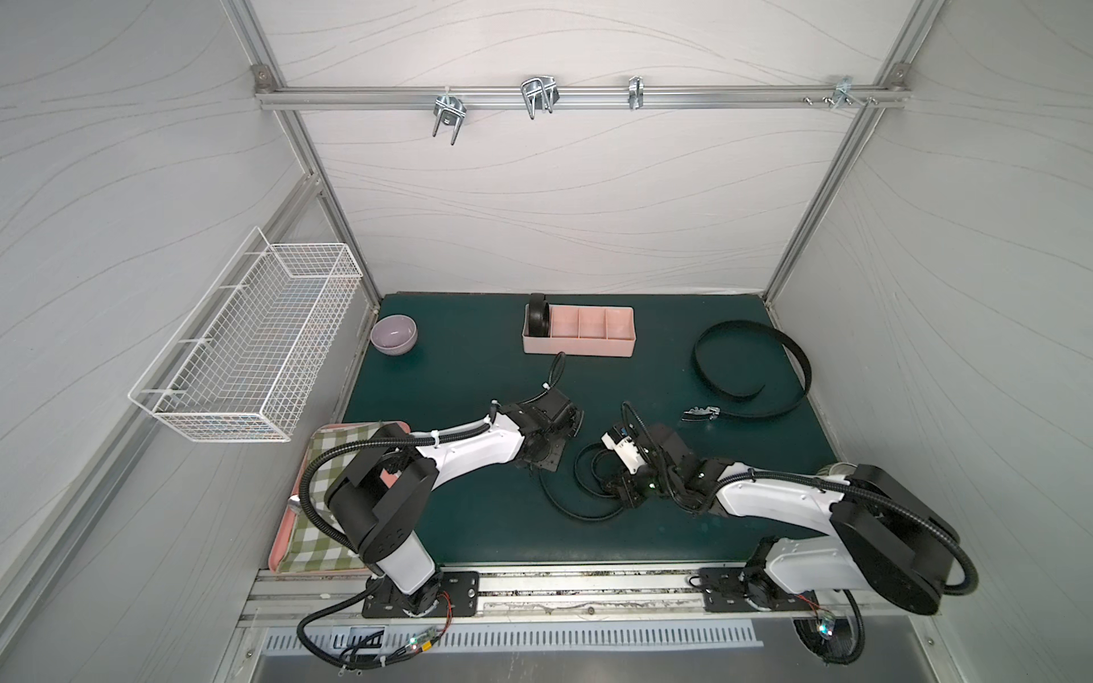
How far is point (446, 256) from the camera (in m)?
1.17
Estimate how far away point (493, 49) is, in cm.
78.2
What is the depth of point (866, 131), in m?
0.88
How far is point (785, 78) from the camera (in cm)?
82.4
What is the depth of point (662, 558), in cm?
79.9
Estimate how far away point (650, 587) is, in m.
0.77
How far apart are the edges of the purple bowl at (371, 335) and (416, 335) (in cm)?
12.3
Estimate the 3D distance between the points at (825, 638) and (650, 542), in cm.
32.5
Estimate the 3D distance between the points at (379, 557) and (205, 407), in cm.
39.8
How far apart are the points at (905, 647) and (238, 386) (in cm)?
119.8
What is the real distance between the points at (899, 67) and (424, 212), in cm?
102.7
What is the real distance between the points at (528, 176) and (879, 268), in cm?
77.9
